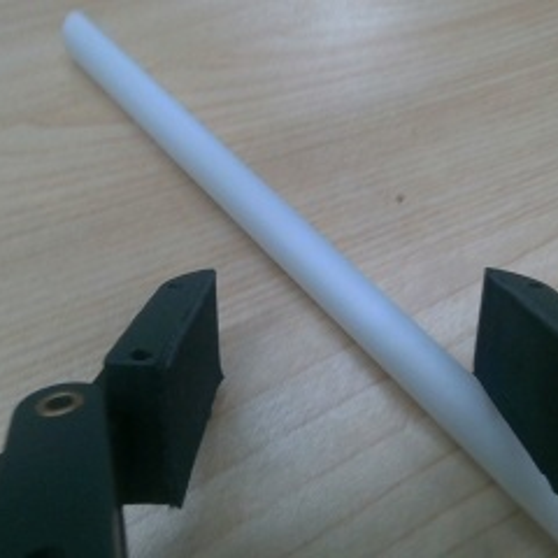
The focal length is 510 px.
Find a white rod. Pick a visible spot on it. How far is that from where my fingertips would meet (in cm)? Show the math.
Where the fingertips would meet: at (340, 312), depth ≈ 11.4 cm
White rod: at (419, 363), depth ≈ 10.7 cm
Ahead = object depth − fingertip depth = 10.7 − 11.4 = -0.7 cm
Right of the fingertips ≈ 1.6 cm
Down from the fingertips ≈ 1.0 cm
Straight-line distance = √(ahead² + right² + down²) = √((-0.7)² + 1.6² + 1.0²) = 2.0 cm
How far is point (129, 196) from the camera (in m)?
0.136
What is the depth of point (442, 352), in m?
0.102
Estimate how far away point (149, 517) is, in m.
0.100
